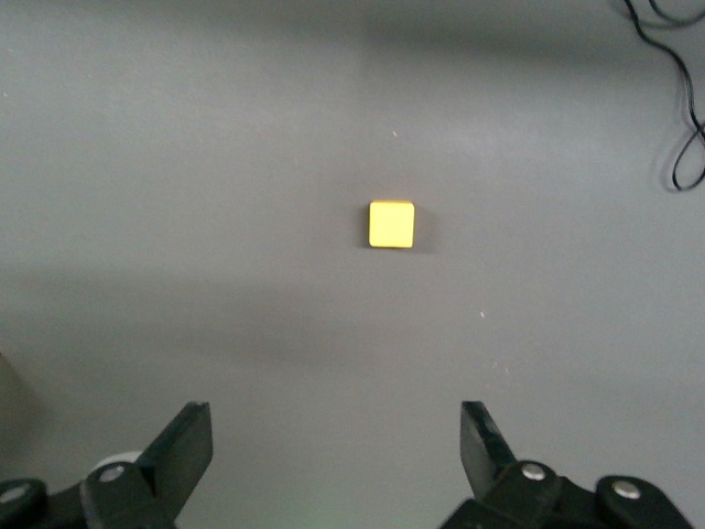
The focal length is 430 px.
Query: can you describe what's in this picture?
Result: a robot's open black gripper is facing a plain grey surface with a small yellow block near the middle and a black cable in the top right corner.
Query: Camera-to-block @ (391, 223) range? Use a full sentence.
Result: The camera sees the block @ (391, 223) at a depth of 492 millimetres.
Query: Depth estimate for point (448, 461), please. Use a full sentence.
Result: Point (448, 461) is at a depth of 605 millimetres.
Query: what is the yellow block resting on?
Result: it's sitting on a plain grey surface.
